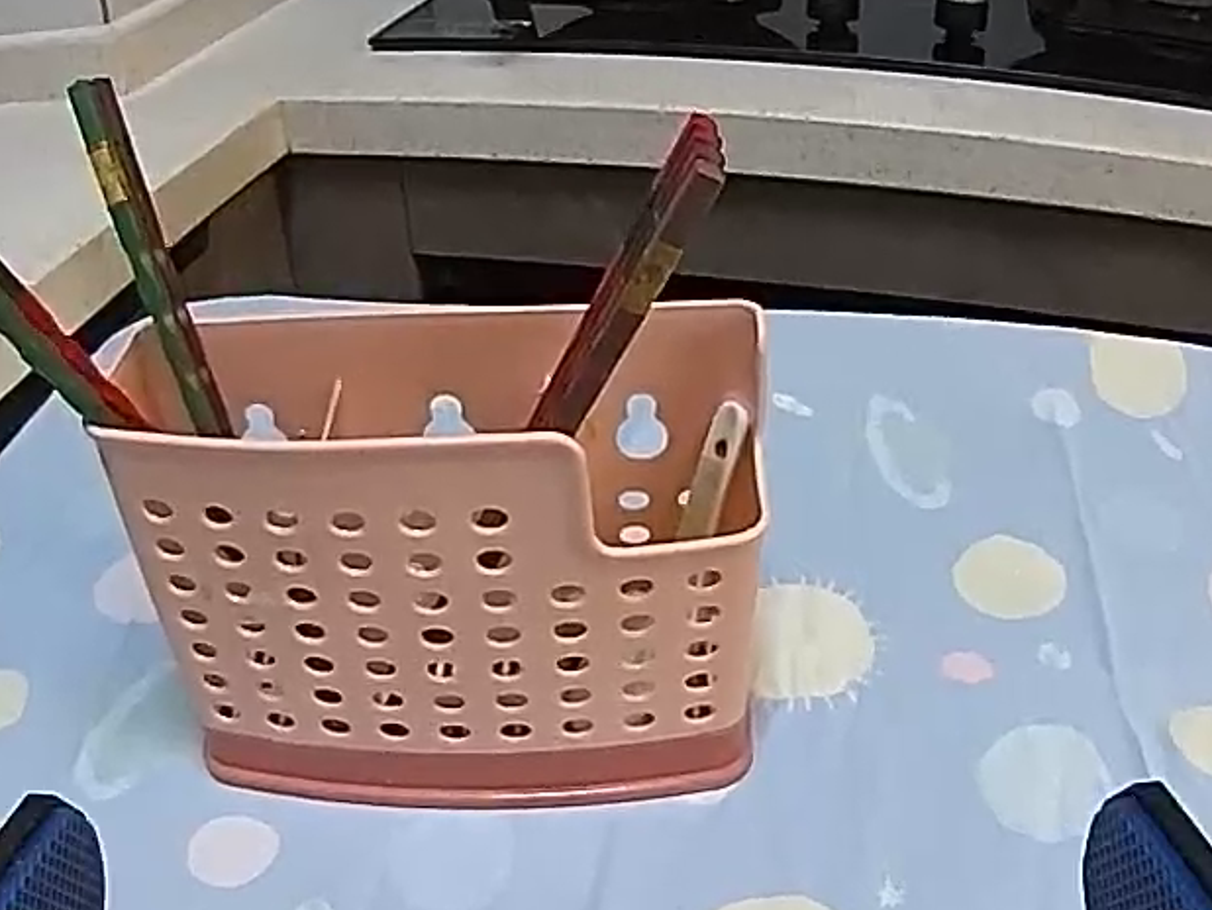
In this image, is the pink perforated utensil holder narrower than 20 inches?
a. Yes
b. No
Answer:
a
I'd like the distance from the camera to the pink perforated utensil holder.
a. 18.6 inches
b. 12.6 inches
Answer:
b
